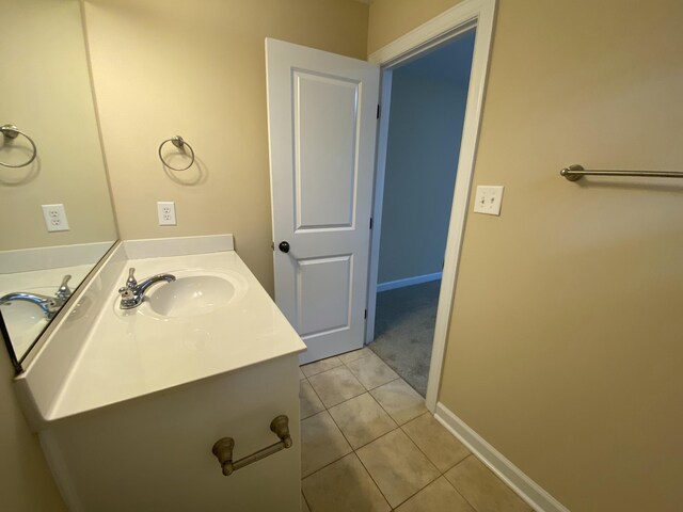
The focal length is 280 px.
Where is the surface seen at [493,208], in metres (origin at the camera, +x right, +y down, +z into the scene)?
(0.63, -0.20, 1.15)

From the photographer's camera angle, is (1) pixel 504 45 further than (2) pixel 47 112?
Yes

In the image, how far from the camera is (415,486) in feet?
3.91

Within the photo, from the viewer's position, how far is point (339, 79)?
155 centimetres

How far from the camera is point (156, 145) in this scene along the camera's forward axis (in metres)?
1.34

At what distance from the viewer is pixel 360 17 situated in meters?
1.66

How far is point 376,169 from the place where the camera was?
1.82 metres

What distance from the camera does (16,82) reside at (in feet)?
2.42

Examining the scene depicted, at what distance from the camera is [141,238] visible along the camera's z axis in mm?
1395

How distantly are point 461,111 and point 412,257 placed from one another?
5.77 ft

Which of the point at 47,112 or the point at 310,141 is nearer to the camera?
the point at 47,112

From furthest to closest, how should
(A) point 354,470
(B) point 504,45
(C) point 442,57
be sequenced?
1. (C) point 442,57
2. (A) point 354,470
3. (B) point 504,45

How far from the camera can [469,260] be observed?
128 centimetres

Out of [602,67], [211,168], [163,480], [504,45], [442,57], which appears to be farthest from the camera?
[442,57]

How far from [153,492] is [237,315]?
0.45 meters

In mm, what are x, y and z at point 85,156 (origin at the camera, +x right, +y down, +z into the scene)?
(-1003, -391, 1088)

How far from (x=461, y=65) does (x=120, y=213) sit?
2900 mm

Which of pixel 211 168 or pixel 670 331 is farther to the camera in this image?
pixel 211 168

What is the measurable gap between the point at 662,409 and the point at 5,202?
70.8 inches

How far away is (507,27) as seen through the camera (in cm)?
102

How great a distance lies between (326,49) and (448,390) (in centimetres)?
203

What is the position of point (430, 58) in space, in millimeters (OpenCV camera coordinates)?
(754, -1675, 2346)

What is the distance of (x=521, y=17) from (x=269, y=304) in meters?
1.34
